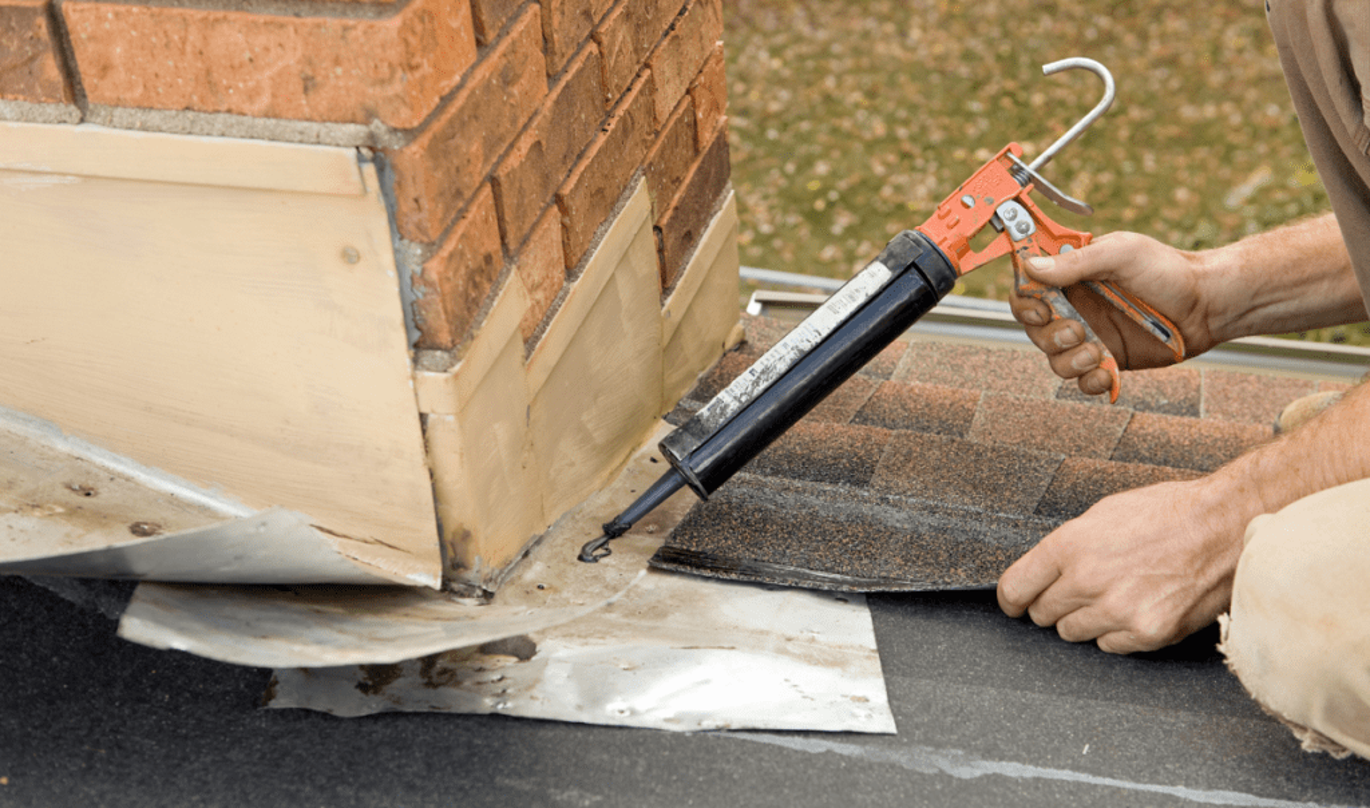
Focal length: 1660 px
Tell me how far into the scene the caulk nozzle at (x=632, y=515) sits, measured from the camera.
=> 0.878m
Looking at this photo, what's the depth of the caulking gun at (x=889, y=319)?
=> 0.880m
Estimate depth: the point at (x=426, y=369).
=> 0.764m
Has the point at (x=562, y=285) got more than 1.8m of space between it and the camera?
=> no
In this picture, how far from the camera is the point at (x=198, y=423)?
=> 0.804m
